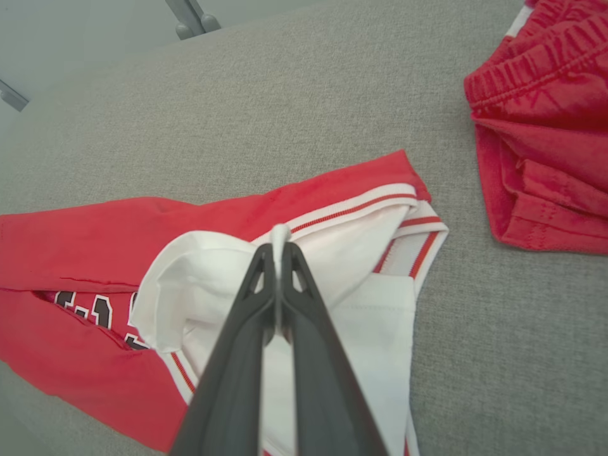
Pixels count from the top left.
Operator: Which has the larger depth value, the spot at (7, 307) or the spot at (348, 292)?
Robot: The spot at (7, 307) is farther.
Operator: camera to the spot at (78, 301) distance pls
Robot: About 23.3 cm.
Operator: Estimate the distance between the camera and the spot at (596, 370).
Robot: It's about 13.0 cm away.
